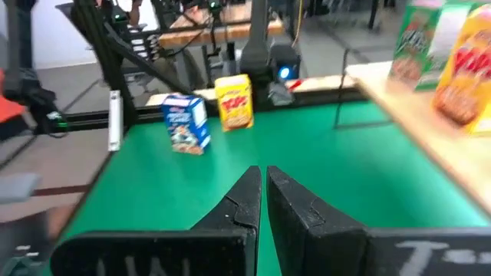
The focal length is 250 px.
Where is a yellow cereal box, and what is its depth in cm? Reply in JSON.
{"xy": [232, 87], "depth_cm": 55.2}
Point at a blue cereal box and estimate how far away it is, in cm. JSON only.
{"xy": [182, 107], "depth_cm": 48.9}
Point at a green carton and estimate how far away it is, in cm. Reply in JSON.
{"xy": [433, 20], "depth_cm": 33.5}
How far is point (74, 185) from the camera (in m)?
0.513
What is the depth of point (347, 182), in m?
0.446
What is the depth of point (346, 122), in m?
0.598
